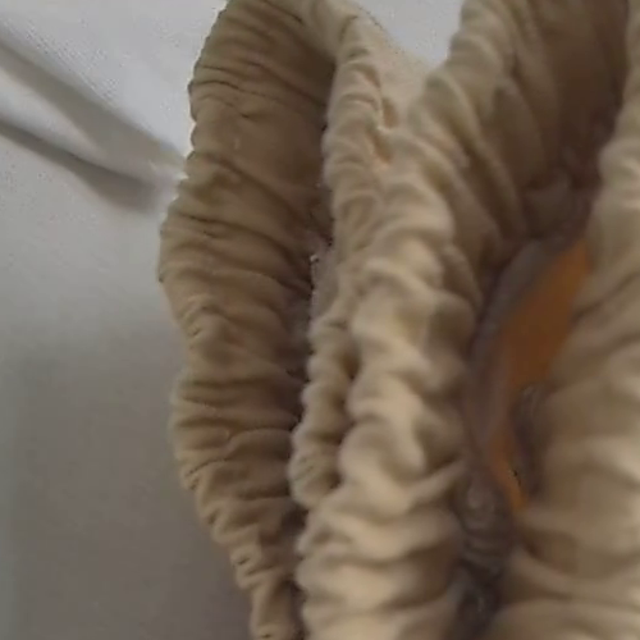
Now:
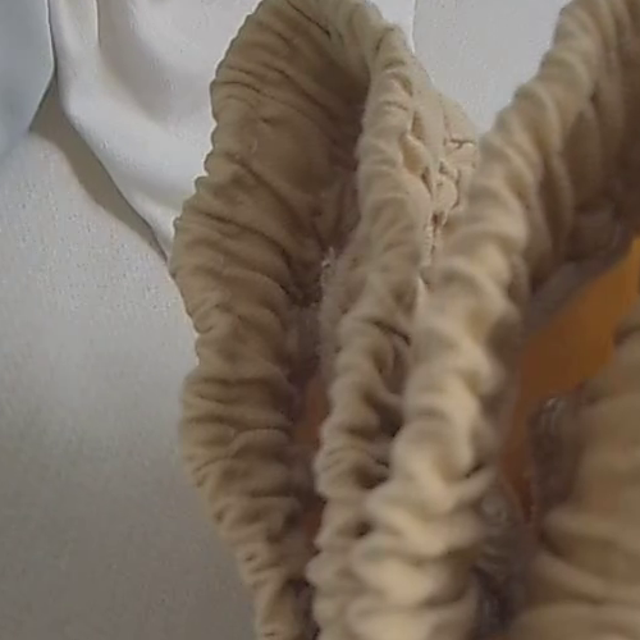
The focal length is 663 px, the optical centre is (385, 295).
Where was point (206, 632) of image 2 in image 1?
out of view
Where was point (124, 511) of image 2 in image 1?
out of view
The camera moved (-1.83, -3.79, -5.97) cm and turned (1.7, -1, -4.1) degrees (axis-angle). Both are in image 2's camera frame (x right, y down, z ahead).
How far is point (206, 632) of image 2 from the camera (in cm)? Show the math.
Same point in image 1: out of view, so can't triangulate
Depth ≈ 13.6 cm
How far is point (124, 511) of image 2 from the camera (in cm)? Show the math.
Same point in image 1: out of view, so can't triangulate
Depth ≈ 12.8 cm
